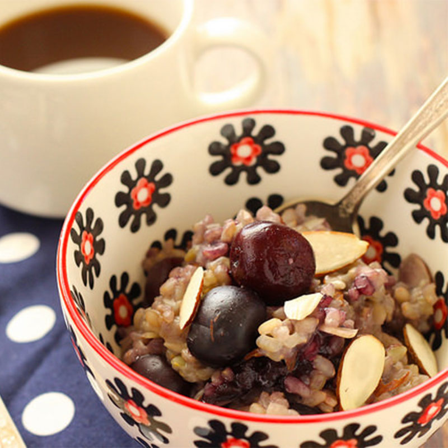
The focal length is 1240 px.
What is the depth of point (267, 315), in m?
0.343
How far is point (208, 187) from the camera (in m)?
0.399
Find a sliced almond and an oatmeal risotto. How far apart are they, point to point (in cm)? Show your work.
Sliced almond: pixel (359, 371), depth: about 33.6 cm
Oatmeal risotto: pixel (274, 316), depth: about 34.2 cm
Difference in the image plane: about 2.7 cm
Depth difference = 34.2 - 33.6 = 0.6 cm
Distance = sqrt(difference in the image plane^2 + depth difference^2) = sqrt(2.7^2 + 0.6^2) = 2.8 cm
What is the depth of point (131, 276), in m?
0.386
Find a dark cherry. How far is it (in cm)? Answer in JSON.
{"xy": [272, 261], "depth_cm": 34.4}
